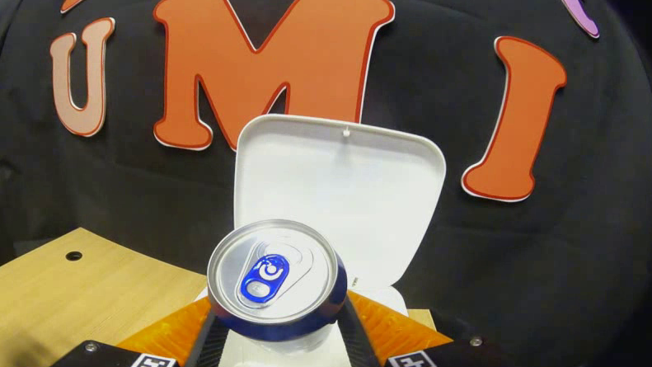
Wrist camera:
Q1. the depth at the pop can at 274,279 (centimeters)? A rough figure will do.
A1. 10

Q2. Could you check which is nearer to the camera, the surface at 386,169 or the surface at 123,136?
A2. surface at 386,169

Q3. From the camera's point of view, which is nearer: the surface at 411,301 or the surface at 382,338?
A3. surface at 382,338

